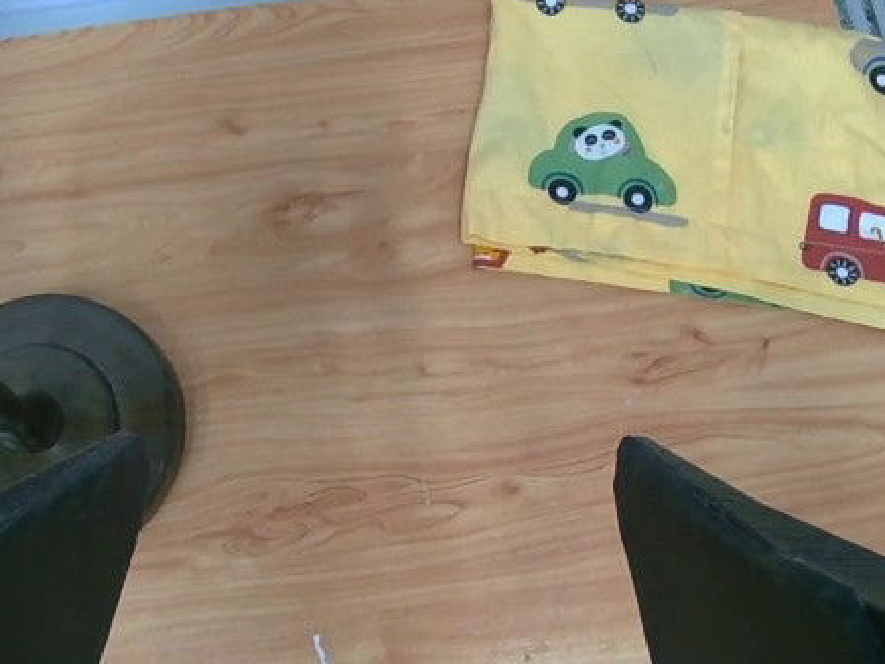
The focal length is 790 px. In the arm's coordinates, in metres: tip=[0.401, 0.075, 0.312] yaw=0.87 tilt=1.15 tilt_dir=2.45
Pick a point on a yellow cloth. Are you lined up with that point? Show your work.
Yellow cloth: pixel (664, 147)
Going straight down, the gripper lands at: (414, 543)
Gap right in the image: about 0.152 m
Gap up in the image: about 0.233 m
Image right, in the arm's axes = (cos(yaw), sin(yaw)) = (cos(0.87), sin(0.87)) = (0.645, 0.764)
Image up, in the arm's axes = (-sin(yaw), cos(yaw)) = (-0.764, 0.645)
Move = gap right * image right + gap up * image up = 0.152 * (0.645, 0.764) + 0.233 * (-0.764, 0.645) = (-0.080, 0.266) m
Goal = tip + move = (0.401, 0.075) + (-0.080, 0.266) = (0.321, 0.341) m
Distance to move = sqrt((-0.080)^2 + 0.266^2) = 0.278 m
Lined up (within 0.02 m)? 0.278 >= 0.02, so no
